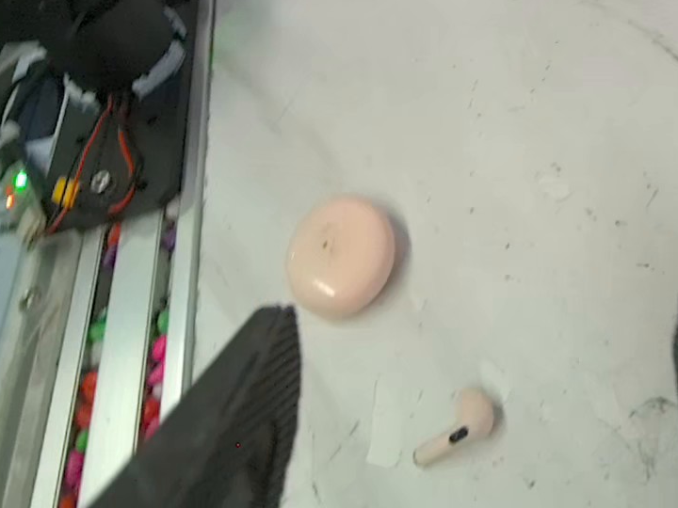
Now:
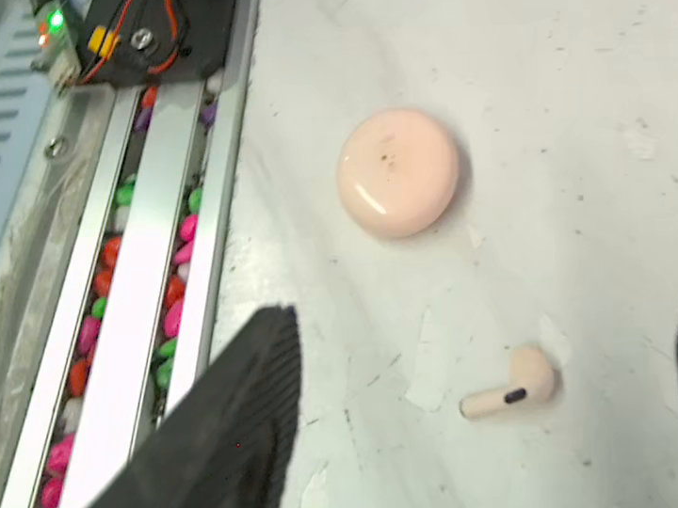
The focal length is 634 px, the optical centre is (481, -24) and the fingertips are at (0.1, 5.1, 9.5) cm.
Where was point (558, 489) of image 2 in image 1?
out of view
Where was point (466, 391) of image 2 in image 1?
[419, 442]
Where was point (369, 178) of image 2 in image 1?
[316, 266]
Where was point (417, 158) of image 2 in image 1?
[356, 239]
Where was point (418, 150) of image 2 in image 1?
[356, 231]
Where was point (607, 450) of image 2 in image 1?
[548, 468]
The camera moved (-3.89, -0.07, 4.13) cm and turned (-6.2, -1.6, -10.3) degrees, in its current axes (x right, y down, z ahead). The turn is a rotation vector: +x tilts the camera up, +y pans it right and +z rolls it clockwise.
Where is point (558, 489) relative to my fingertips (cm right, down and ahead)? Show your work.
In image 1: out of view, so can't triangulate
Estimated depth ≈ 20.5 cm
Right of the camera ≈ 2.5 cm
Down from the camera ≈ 15.5 cm
Offset = (right, down, depth) - fingertips = (2.5, 15.5, 20.5) - (0.1, 5.1, 9.5) = (2.4, 10.4, 11.0) cm
Would the fingertips close on that exact spot? no
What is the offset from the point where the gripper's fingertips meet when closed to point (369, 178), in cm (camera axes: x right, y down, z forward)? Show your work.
In image 1: (316, 266)
Lens distortion: small
With the camera's turn undone = (316, 266) rotated by (6.2, 1.6, 10.3) degrees = (300, 155)
Parallax in x = 300 - 369 = -69 px
Pixels from centre = 300 - 481 = -181 px
Depth = (focal length · move right - pixels from centre · move ahead) / parallax = (634 · (-3.89) - (-181) · 4.13) / (-69) = (-2466.26 - (-747.53)) / (-69) = -1718.73 / (-69) = 24.9 cm
Right of the camera ≈ -4.4 cm
Down from the camera ≈ 7.4 cm
Offset = (right, down, depth) - fingertips = (-4.4, 7.4, 24.9) - (0.1, 5.1, 9.5) = (-4.5, 2.3, 15.4) cm
Would the fingertips close on that exact spot? no
